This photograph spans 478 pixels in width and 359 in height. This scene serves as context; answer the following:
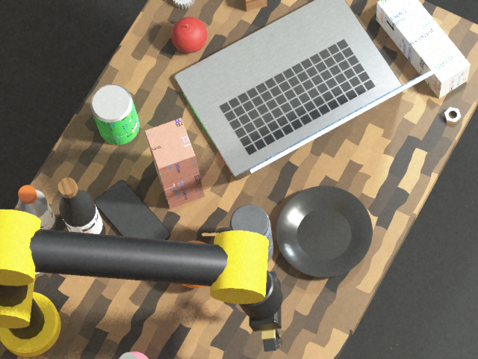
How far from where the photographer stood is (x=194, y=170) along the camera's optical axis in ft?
8.239

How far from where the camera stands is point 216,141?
2.661 metres

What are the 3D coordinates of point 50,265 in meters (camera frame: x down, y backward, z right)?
(0.125, -2.148, -0.274)

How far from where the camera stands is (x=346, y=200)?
2.602 meters

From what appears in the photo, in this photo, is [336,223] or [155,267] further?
[336,223]

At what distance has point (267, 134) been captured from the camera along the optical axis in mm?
2660

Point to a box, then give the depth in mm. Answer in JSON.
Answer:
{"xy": [175, 162], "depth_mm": 2455}

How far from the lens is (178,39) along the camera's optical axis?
269.5 centimetres

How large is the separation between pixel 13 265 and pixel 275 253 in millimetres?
615

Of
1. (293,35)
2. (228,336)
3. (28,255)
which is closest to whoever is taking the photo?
(28,255)

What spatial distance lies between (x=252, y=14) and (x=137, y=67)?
0.237 m

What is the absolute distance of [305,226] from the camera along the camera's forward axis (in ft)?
8.532

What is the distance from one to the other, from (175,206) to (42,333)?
0.326 meters

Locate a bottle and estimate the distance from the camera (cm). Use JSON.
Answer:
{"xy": [36, 206], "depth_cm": 252.3}

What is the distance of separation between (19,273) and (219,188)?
0.604m

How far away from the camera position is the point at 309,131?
2.657 meters

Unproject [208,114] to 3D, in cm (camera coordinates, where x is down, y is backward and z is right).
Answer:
(-11.7, -268.1, -5.6)

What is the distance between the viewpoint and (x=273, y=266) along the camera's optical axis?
8.471 feet

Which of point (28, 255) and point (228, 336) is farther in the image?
point (228, 336)
